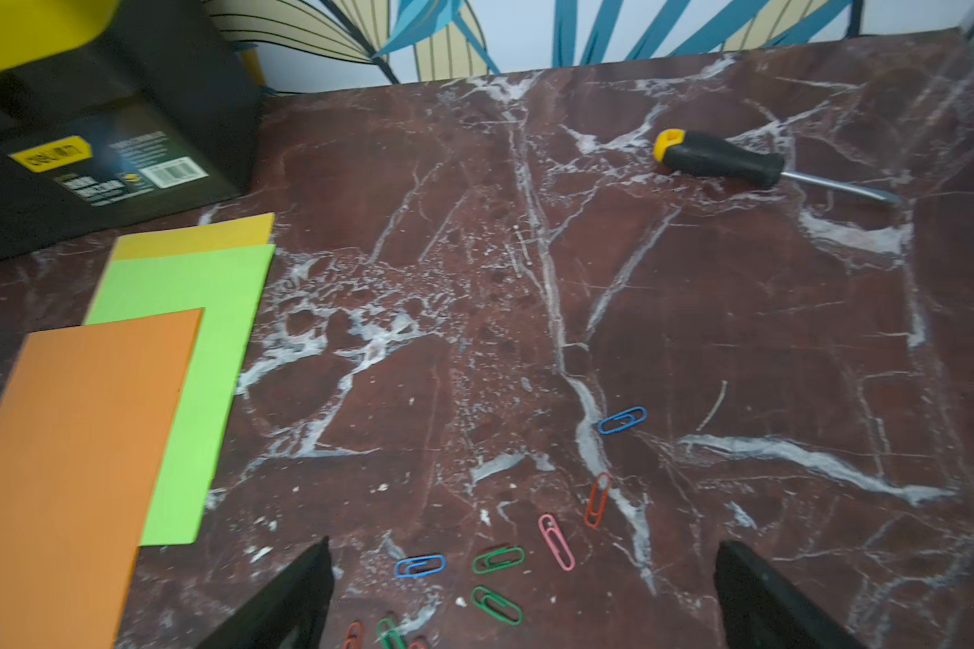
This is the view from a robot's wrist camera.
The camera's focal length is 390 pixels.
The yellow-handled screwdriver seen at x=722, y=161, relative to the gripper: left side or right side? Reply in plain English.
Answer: It's right for the yellow-handled screwdriver seen at x=722, y=161.
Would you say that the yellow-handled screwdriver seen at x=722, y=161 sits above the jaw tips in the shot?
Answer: Yes.
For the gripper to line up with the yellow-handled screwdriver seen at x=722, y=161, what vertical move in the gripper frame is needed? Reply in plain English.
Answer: About 7.1 cm up.
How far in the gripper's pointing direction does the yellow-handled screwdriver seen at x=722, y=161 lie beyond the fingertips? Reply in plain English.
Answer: Roughly 23.9 cm ahead of the tips.
